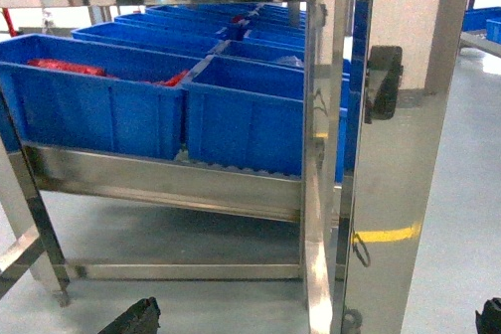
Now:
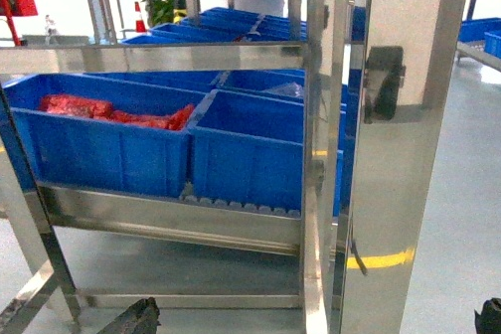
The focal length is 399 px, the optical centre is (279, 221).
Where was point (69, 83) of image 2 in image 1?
[59, 47]
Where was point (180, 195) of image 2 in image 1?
[174, 158]
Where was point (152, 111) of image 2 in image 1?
[146, 77]
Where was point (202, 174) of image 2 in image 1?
[197, 135]
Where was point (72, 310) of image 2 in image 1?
[60, 281]
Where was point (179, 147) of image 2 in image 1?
[172, 105]
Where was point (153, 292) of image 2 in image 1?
[145, 262]
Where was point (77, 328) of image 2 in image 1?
[65, 300]
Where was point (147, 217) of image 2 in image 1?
[139, 180]
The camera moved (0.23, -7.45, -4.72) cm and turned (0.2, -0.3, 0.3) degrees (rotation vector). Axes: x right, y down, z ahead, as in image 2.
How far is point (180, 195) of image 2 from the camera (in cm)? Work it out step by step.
In image 1: (174, 158)
Lens distortion: small
Corrected for the turn = (174, 158) rotated by (-0.2, 0.3, -0.3) degrees = (176, 160)
Shift in y = 160 - 195 = -35 px
Pixels from centre = 160 - 221 = -61 px
Depth = (focal length × move down - pixels from centre × move ahead) / shift = (399 × (-7.45) - (-61) × (-4.72)) / (-35) = (-2972.55 - 287.92) / (-35) = -3260.47 / (-35) = 93.2 cm
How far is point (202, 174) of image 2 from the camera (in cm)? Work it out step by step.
In image 1: (197, 135)
Lens distortion: small
Corrected for the turn = (197, 135) rotated by (-0.2, 0.3, -0.3) degrees = (199, 137)
Shift in y = 137 - 174 = -37 px
Pixels from centre = 137 - 221 = -84 px
Depth = (focal length × move down - pixels from centre × move ahead) / shift = (399 × (-7.45) - (-84) × (-4.72)) / (-37) = (-2972.55 - 396.48) / (-37) = -3369.03 / (-37) = 91.1 cm
